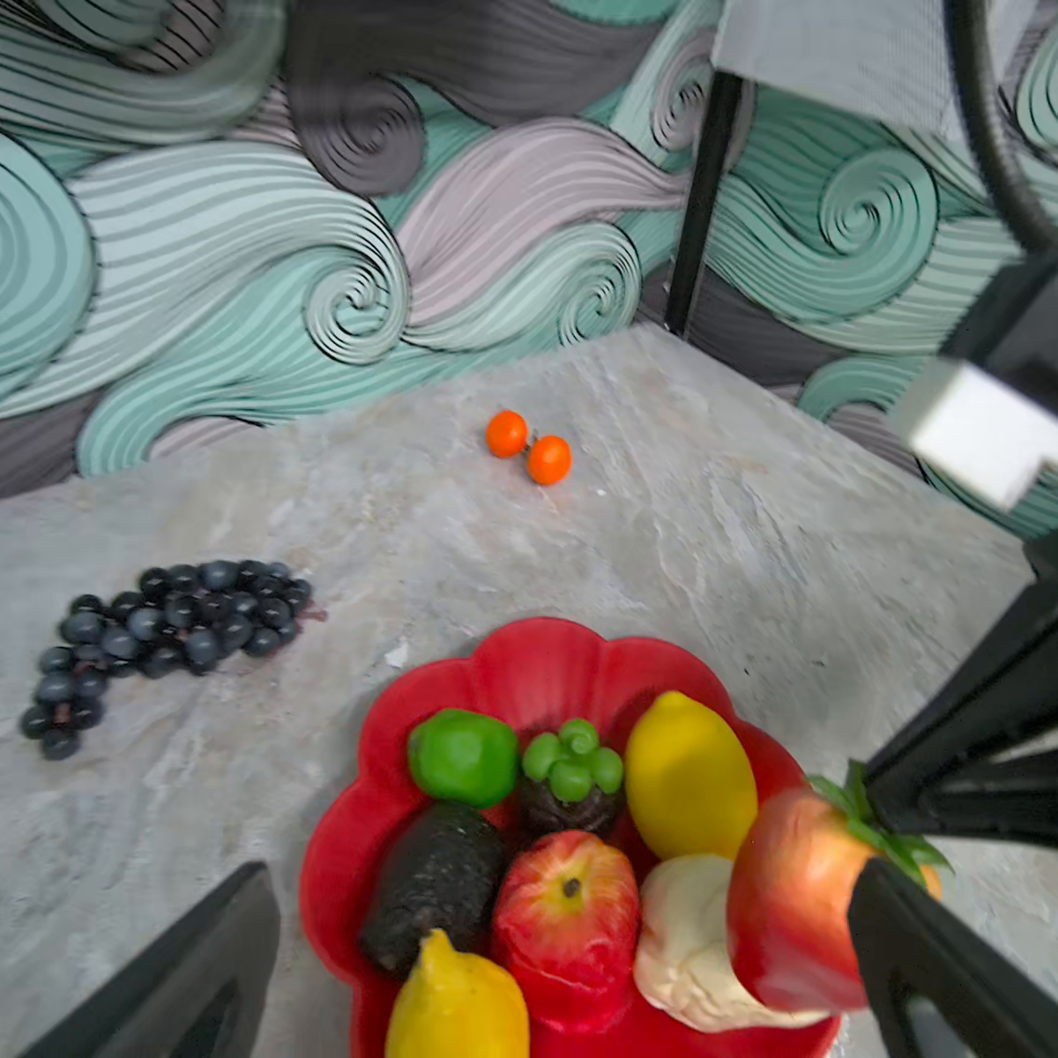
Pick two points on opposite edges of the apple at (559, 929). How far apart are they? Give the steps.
Actual size ≈ 6.1 cm
Edges: (494, 924), (637, 937)
Apparent size = √((637 - 494)² + (937 - 924)²) = 144 px
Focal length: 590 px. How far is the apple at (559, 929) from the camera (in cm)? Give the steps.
Depth = focal length × actual size / apparent size = 590 × 6.1 / 144 = 25.0 cm
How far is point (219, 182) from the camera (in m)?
0.49
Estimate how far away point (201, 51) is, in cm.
44.2
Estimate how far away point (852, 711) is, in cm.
42.2
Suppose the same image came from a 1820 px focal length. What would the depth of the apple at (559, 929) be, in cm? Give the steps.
Depth = focal length × actual size / apparent size = 1820 × 6.1 / 144 = 77.1 cm
